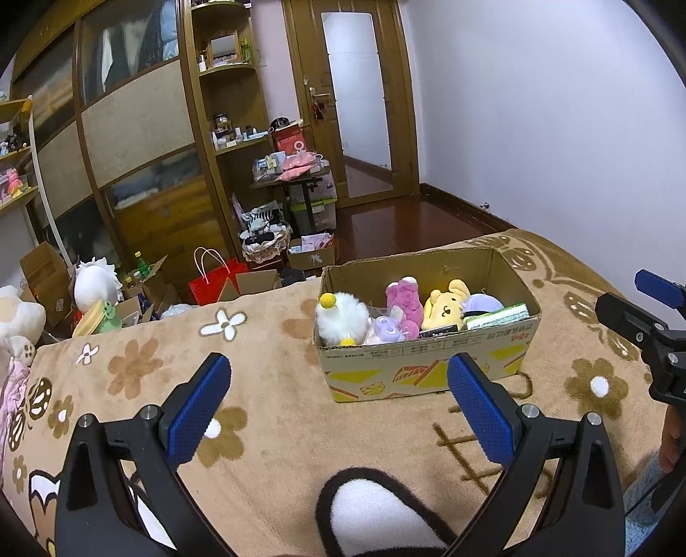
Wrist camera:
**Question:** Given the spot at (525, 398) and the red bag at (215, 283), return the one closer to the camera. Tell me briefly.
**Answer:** The spot at (525, 398) is closer.

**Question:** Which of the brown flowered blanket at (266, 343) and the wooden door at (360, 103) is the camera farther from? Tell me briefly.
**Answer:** My answer is the wooden door.

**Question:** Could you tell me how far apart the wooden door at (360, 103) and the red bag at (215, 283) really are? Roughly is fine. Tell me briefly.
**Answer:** That's roughly 170 cm.

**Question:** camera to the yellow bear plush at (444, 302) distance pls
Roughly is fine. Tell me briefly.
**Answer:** The depth is 34 cm.

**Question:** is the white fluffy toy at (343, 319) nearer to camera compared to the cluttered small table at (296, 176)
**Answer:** yes

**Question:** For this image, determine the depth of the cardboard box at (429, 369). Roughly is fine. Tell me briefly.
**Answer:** Roughly 26 cm.

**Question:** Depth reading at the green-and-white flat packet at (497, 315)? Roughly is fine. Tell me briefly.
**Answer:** It's 24 cm away.

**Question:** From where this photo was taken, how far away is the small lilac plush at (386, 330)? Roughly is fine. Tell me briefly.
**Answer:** 27 cm from the camera.

